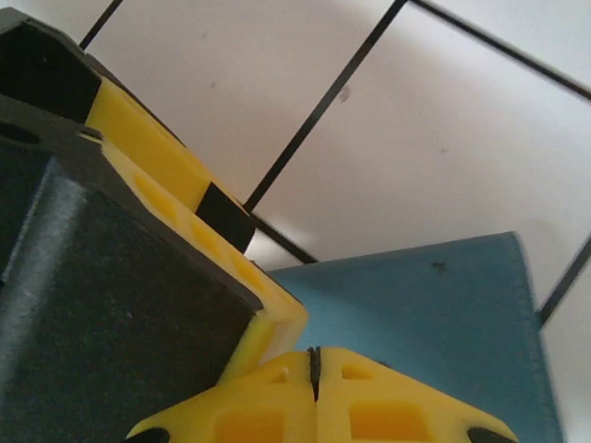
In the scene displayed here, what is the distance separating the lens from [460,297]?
0.138m

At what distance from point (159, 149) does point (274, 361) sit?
6.9cm

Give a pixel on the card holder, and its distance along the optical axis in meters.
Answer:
(427,318), 0.139 meters

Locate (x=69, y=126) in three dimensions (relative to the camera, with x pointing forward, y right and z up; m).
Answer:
(0.075, -0.035, 0.015)

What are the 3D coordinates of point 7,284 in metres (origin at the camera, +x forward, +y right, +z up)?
(0.063, -0.037, -0.008)

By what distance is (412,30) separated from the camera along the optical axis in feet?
0.558

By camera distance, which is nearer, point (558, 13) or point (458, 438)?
point (458, 438)

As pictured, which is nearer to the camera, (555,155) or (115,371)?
(115,371)

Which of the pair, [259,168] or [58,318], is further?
[259,168]

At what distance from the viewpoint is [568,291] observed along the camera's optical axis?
0.149 metres

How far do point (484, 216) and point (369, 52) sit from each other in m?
0.071

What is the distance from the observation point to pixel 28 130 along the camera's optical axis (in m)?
0.065

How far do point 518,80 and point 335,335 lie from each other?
0.348 feet

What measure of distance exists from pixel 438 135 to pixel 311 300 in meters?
0.071

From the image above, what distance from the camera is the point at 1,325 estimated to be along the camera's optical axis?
63 mm

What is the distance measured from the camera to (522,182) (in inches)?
6.13

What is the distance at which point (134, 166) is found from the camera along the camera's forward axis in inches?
3.16

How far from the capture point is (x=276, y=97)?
176 mm
